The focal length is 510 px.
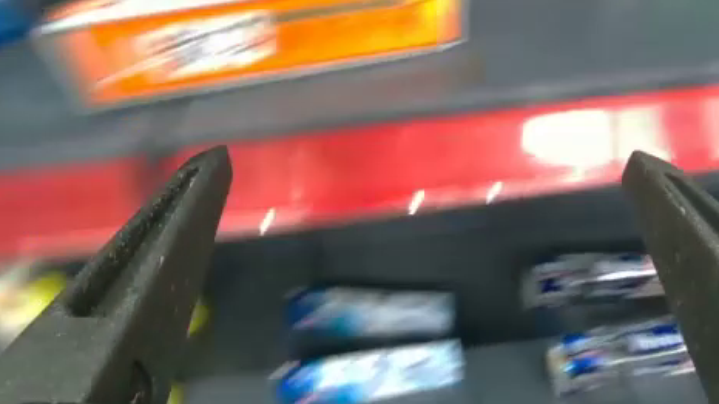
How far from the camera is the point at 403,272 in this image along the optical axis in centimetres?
67.7

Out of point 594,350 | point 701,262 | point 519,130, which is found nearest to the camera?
point 701,262

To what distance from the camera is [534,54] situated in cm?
24.7

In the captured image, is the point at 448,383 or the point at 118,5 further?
the point at 448,383

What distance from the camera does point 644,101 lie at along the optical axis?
0.709 ft

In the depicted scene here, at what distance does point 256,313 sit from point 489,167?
0.49m

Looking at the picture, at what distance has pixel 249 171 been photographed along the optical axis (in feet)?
0.75

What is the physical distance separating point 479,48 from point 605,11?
84mm

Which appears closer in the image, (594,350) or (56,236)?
(56,236)

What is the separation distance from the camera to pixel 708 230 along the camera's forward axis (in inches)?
3.65

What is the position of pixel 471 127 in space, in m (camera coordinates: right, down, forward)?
(0.050, -0.033, 0.222)

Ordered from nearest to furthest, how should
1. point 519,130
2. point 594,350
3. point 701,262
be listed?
1. point 701,262
2. point 519,130
3. point 594,350

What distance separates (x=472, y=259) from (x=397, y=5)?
0.47 metres

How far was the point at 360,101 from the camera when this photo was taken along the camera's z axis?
0.765ft

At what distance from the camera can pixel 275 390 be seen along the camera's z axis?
57.7cm

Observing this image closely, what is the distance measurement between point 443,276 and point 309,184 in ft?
1.52

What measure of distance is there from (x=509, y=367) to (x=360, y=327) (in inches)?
7.05

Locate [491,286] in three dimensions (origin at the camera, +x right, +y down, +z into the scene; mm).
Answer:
(172, 109, 649)

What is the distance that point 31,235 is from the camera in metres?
0.24

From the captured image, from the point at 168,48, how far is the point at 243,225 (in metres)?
0.09

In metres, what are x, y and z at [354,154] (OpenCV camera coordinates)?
(-0.002, -0.021, 0.228)

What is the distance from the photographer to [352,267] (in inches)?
27.18

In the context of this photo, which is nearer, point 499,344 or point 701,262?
point 701,262
